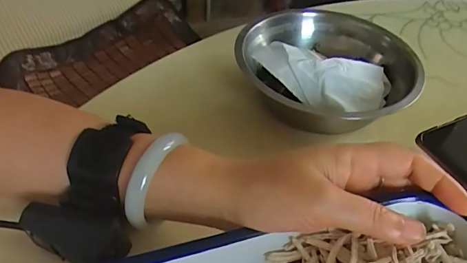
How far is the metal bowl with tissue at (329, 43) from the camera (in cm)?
40.0
